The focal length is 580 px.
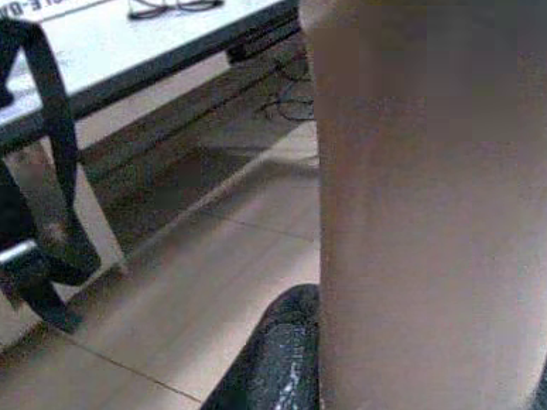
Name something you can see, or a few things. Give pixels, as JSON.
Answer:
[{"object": "dustpan handle", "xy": [450, 198]}]

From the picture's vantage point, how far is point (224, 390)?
6.4 centimetres

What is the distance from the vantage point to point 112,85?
0.569 m

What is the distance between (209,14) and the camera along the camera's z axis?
71.2 cm

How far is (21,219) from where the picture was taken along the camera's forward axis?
0.454 meters

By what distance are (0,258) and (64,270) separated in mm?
63

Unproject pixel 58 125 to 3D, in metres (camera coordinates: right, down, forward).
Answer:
(-0.188, -0.069, 0.539)

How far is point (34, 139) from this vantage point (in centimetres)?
53.8

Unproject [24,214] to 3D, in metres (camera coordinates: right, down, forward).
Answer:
(-0.185, 0.008, 0.455)

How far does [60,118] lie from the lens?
53.6cm

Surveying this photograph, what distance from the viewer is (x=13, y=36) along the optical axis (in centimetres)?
52.5

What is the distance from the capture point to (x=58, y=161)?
22.28 inches

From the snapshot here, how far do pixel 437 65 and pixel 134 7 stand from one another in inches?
31.77
